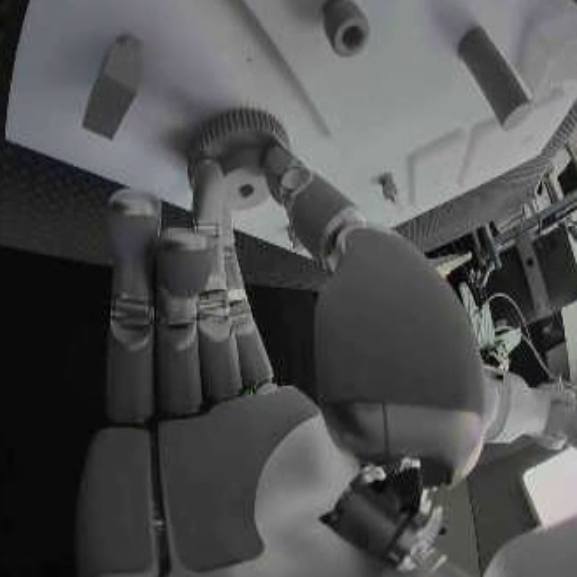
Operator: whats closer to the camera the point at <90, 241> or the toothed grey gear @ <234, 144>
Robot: toothed grey gear @ <234, 144>
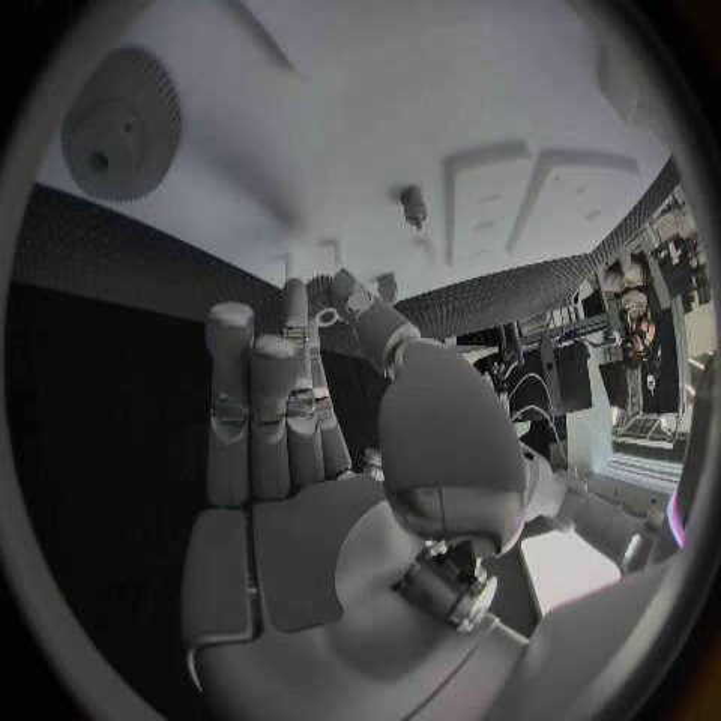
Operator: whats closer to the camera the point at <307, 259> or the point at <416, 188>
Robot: point at <416, 188>
